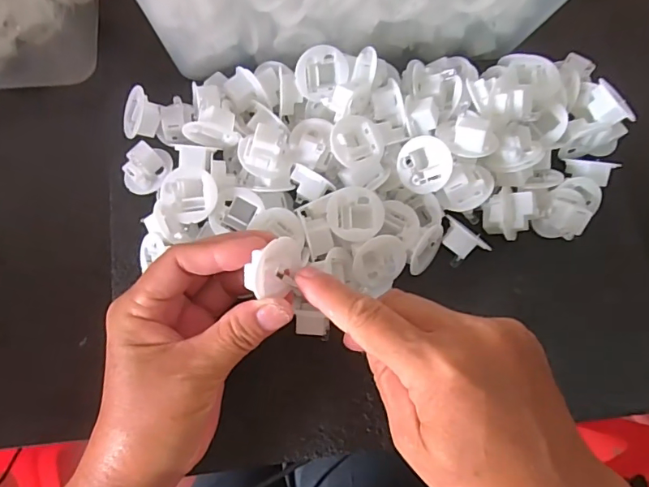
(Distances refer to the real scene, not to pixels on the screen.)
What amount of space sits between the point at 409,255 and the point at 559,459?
125 mm

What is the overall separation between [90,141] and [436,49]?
25.5 centimetres

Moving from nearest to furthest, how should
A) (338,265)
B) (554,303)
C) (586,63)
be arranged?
(338,265)
(554,303)
(586,63)

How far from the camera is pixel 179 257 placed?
0.751ft

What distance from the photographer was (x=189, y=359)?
8.62 inches

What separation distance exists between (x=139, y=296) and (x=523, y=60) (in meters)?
0.277

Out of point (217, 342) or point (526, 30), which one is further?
point (526, 30)

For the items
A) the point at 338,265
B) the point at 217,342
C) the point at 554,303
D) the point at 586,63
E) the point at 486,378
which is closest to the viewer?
the point at 486,378

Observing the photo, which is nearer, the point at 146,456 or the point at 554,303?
the point at 146,456

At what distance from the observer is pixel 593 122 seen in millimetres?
319

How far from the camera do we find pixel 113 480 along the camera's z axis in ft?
0.681

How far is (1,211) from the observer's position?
0.305 meters

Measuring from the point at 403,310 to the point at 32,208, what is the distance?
26.2 centimetres

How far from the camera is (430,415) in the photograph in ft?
0.631

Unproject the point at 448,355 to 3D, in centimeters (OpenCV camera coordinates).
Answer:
(4.7, 4.3, 18.8)

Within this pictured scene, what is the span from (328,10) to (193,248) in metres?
0.164

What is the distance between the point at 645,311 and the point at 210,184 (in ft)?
0.899

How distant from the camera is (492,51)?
360 mm

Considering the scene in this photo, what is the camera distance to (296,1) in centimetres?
27.9

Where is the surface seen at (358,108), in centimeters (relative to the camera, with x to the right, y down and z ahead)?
(2.1, -8.5, 30.5)

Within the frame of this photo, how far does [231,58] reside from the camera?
0.329 metres

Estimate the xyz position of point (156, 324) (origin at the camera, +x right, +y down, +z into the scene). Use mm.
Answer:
(-81, 39, 227)

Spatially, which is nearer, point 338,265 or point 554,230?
point 338,265
